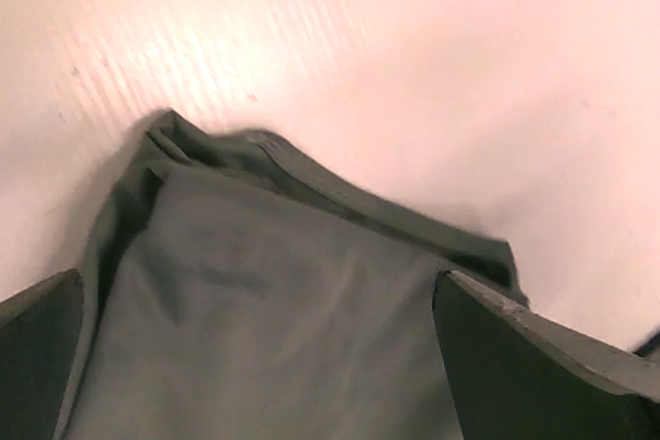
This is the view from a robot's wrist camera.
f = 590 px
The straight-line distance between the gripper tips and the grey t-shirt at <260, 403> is 13.9 cm.
